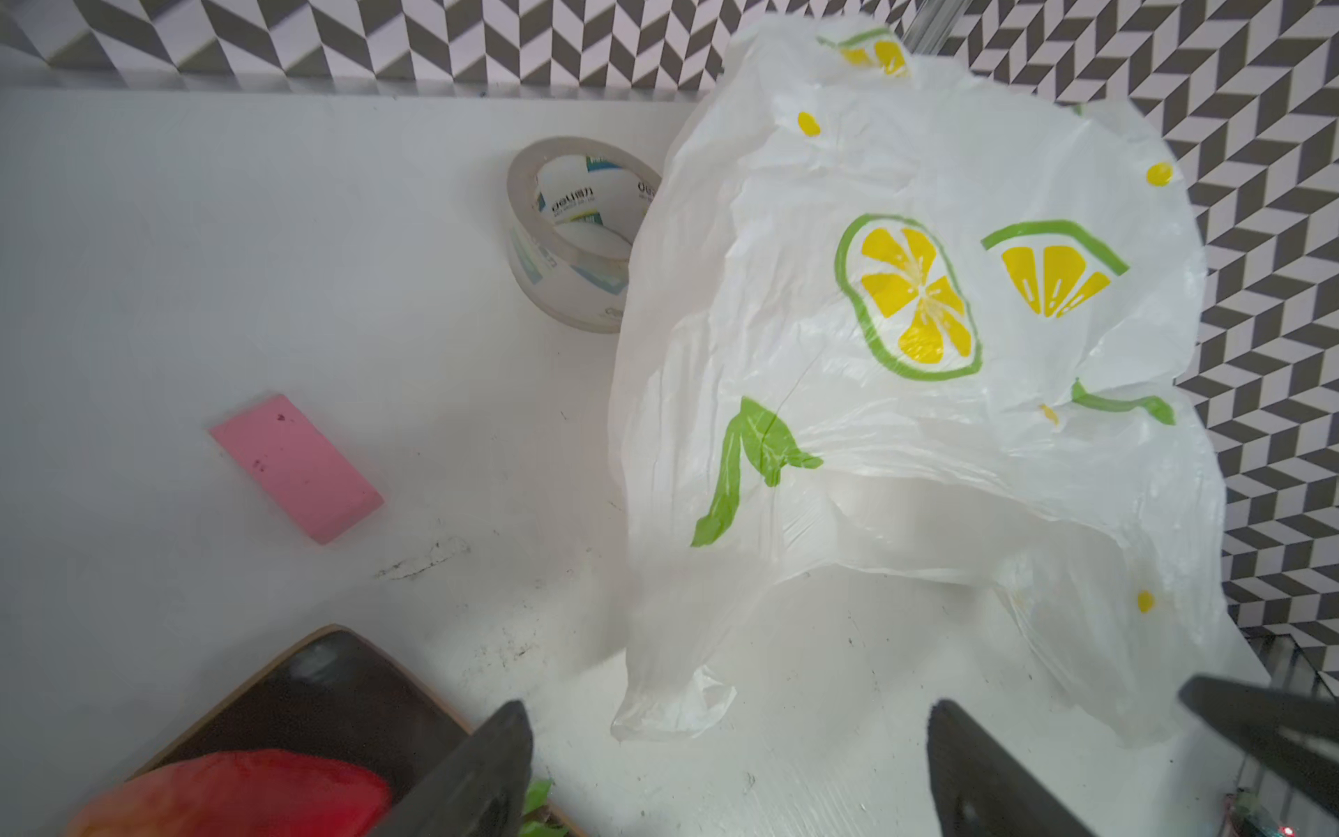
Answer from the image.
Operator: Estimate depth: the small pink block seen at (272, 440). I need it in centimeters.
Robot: 20.4 cm
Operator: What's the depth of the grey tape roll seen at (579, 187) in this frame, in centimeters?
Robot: 30.3 cm
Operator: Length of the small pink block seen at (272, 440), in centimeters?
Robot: 6.5 cm
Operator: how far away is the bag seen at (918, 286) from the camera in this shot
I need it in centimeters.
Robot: 16.9 cm
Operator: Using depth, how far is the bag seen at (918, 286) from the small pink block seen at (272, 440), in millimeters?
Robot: 275 mm
